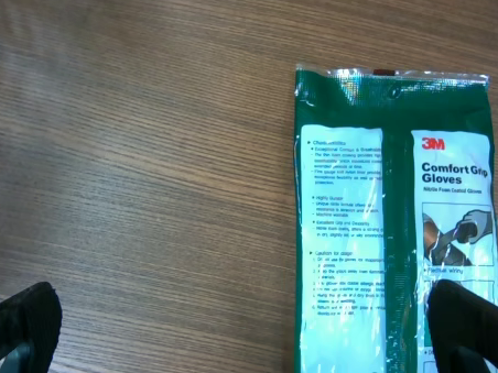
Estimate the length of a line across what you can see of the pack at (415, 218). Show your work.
Actual size ≈ 12.8 cm
Edge pixels: (298, 219), (495, 218)
Size in pixels = √((495 - 298)² + (219 - 218)²) = 197 px
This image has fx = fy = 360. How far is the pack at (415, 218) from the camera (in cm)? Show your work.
Distance from the camera = focal length × actual size / size in pixels = 360 × 12.8 / 197 = 23.4 cm
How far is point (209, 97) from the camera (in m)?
0.241
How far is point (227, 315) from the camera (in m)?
0.224
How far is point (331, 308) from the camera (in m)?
0.215
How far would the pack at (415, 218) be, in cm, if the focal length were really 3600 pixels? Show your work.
Distance from the camera = focal length × actual size / size in pixels = 3600 × 12.8 / 197 = 233.9 cm
